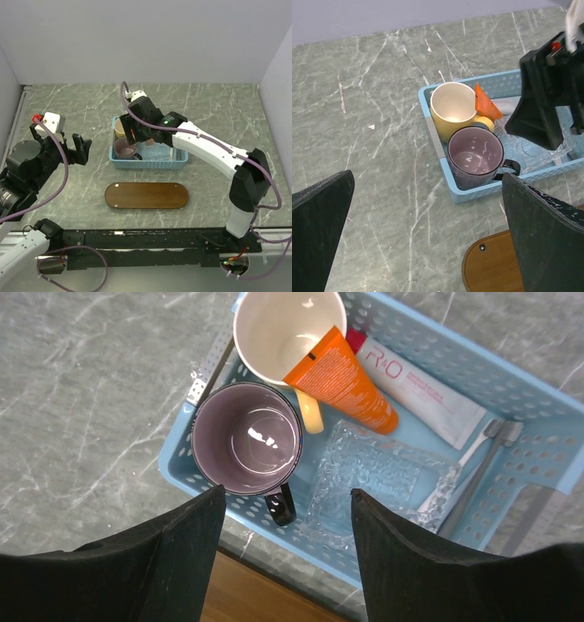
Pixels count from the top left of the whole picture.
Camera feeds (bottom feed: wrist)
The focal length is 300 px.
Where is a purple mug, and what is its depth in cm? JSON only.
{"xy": [246, 437], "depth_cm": 27.8}
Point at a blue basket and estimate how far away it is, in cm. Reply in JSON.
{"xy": [482, 358], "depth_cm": 22.6}
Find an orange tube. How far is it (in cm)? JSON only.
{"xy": [341, 377], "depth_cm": 20.6}
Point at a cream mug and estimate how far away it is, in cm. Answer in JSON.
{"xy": [275, 326], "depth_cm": 22.2}
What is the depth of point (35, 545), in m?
0.343
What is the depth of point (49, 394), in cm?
32.8
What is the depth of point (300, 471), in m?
0.319
